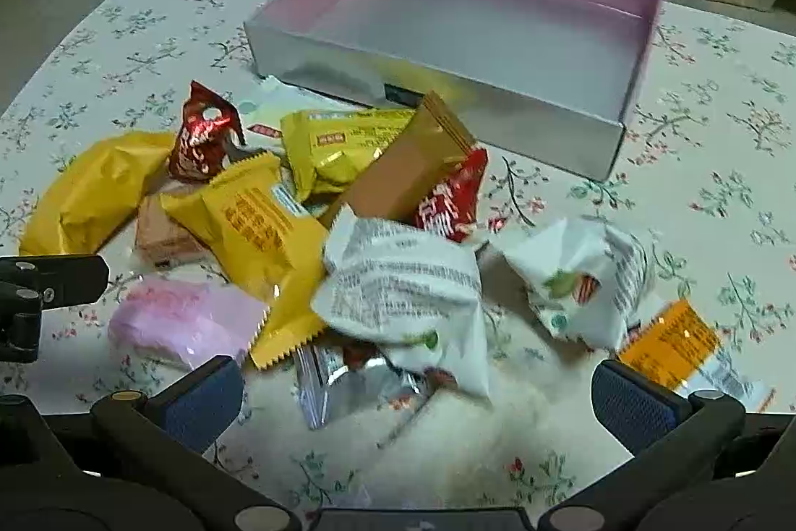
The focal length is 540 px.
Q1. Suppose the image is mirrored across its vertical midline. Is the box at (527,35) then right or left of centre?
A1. Left

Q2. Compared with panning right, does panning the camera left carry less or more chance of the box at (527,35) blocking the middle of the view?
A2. Less

